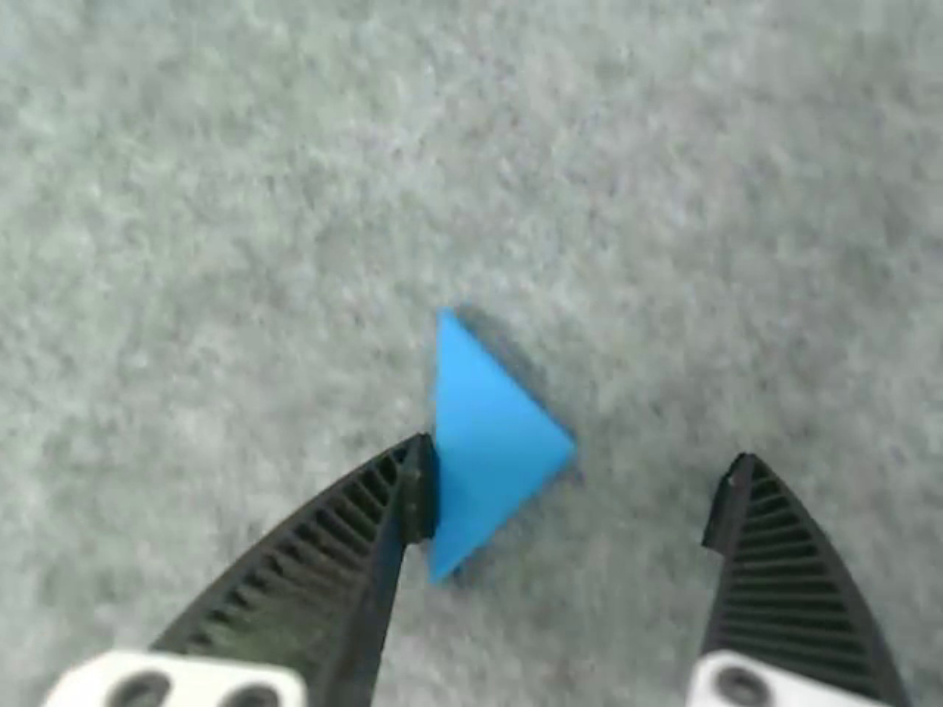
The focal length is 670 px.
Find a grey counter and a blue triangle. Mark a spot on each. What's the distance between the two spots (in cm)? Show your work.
Grey counter: pixel (221, 177), depth: about 12.8 cm
Blue triangle: pixel (494, 439), depth: about 11.7 cm
Difference in the image plane: about 7.1 cm
Depth difference = 12.8 - 11.7 = 1.1 cm
Distance = sqrt(difference in the image plane^2 + depth difference^2) = sqrt(7.1^2 + 1.1^2) = 7.2 cm
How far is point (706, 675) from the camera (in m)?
0.073
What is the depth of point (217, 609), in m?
0.085
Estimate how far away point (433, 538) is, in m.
0.119
